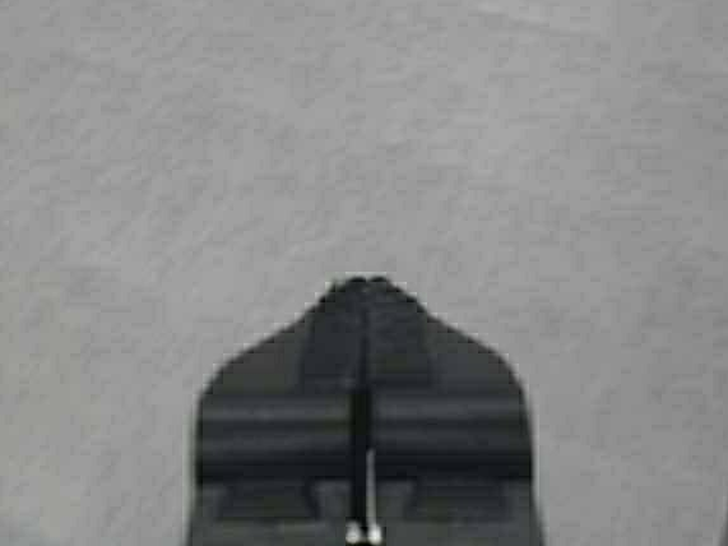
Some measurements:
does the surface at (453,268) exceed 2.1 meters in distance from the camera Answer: Nope
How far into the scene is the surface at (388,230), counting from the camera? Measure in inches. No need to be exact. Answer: 52 inches
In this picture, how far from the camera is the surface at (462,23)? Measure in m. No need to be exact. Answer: 1.52 meters
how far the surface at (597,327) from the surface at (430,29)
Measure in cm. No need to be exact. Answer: 65 centimeters
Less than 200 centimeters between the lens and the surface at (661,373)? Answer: Yep
